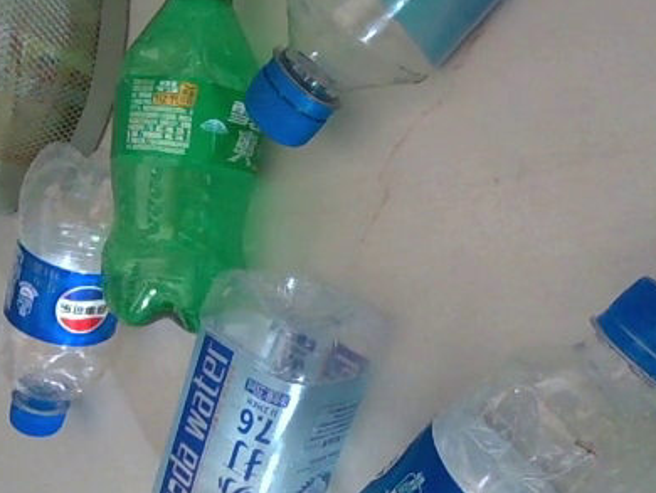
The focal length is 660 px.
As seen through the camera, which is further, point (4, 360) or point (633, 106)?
point (4, 360)

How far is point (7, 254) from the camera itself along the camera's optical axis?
0.426 metres

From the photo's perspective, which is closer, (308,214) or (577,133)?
(577,133)

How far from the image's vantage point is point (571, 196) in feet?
0.714

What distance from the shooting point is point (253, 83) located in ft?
0.809

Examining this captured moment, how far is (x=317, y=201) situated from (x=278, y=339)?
7.5 centimetres

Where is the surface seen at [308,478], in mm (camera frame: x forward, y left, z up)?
(237, 7, -86)

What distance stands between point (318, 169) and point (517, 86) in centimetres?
8.4

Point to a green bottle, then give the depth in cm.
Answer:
(177, 180), 25.3 cm

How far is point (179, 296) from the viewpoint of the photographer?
26.0cm

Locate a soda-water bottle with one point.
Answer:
[254,460]

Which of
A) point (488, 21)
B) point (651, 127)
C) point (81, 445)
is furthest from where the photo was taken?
point (81, 445)

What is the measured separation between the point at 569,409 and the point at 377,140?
13.0cm

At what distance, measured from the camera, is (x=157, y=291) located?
25.9 cm

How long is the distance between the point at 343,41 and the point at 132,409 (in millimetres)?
227

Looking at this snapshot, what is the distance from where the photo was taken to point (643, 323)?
0.169 m

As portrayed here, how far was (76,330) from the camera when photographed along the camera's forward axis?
0.312m

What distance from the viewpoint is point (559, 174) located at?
220 millimetres

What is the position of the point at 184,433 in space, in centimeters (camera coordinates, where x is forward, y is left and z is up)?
(23.8, 5.3, -6.9)
